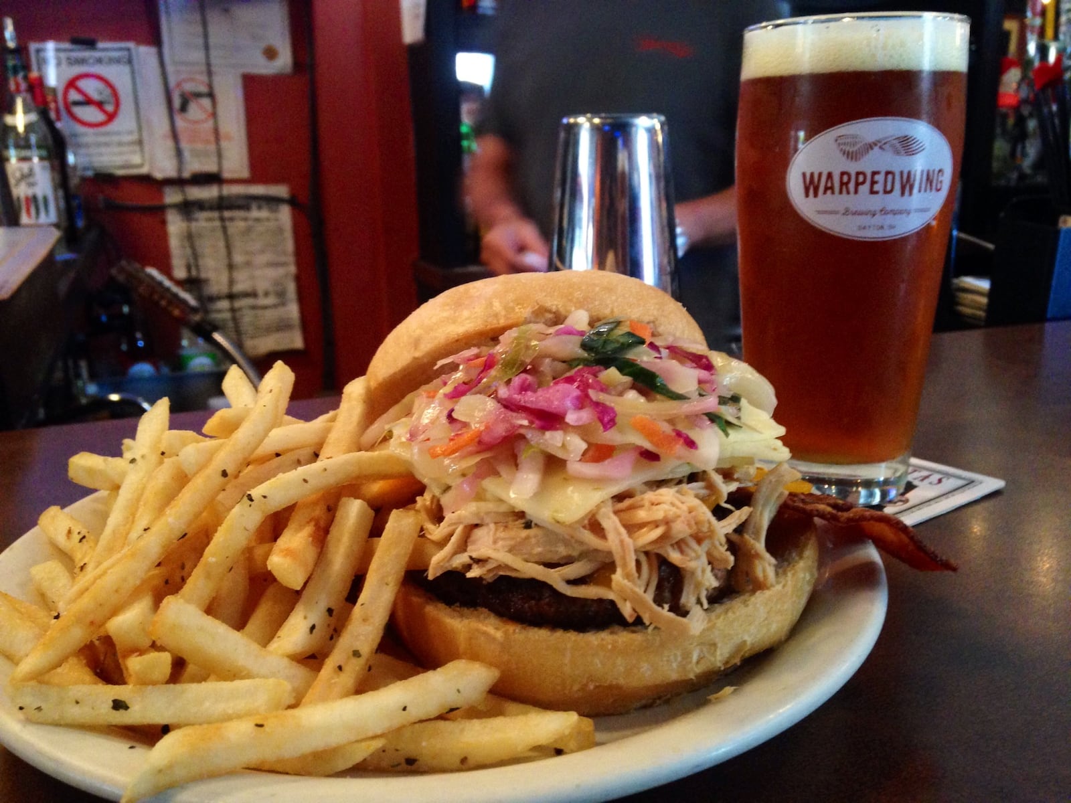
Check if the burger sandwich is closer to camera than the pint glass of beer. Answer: yep
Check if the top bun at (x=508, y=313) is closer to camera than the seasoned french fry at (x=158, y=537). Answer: nope
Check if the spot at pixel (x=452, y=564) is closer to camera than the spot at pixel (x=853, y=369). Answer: yep
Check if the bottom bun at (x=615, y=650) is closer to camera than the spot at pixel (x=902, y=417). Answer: yep
